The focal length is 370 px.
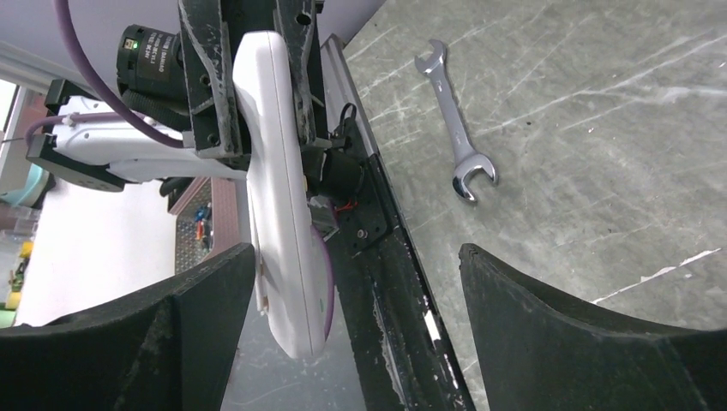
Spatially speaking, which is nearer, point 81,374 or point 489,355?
point 81,374

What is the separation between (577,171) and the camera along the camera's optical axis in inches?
12.52

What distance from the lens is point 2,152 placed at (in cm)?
69.7

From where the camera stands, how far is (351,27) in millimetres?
641

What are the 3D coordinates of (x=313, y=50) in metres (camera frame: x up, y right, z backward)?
(0.085, -0.032, -0.207)

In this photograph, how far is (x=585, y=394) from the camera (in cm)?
6.2

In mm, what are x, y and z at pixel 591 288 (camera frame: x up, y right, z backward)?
(-66, 174, -290)

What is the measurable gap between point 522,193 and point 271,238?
27.3 centimetres

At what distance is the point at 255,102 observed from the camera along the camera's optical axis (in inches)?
5.39

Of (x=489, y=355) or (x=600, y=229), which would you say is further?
(x=600, y=229)

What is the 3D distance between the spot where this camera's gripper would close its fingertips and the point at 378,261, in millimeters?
301

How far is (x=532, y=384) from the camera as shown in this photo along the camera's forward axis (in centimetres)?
8.2

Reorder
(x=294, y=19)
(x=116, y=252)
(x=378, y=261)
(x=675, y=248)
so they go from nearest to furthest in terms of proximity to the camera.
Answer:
(x=294, y=19)
(x=675, y=248)
(x=378, y=261)
(x=116, y=252)

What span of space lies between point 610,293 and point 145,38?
390 millimetres

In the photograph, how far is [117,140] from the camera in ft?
1.216

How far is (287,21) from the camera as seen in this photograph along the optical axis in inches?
7.05

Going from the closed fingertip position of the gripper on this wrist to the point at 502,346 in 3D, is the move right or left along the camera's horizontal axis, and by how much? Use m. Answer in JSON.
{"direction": "right", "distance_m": 0.042}

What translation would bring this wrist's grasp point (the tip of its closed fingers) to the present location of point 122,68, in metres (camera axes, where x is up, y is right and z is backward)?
(0.112, -0.167, -0.107)

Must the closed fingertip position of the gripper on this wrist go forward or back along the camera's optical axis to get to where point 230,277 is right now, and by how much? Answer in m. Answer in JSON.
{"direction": "back", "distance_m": 0.028}

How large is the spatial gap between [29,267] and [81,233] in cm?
29.2

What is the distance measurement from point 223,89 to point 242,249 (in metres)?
0.061

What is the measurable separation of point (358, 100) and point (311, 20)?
37.9 centimetres

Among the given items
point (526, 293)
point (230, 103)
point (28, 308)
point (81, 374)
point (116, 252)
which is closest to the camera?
point (81, 374)

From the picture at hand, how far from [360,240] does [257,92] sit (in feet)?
1.131

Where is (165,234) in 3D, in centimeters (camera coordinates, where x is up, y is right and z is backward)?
(-20.3, -136.5, -246.0)

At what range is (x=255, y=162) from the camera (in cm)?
14.3
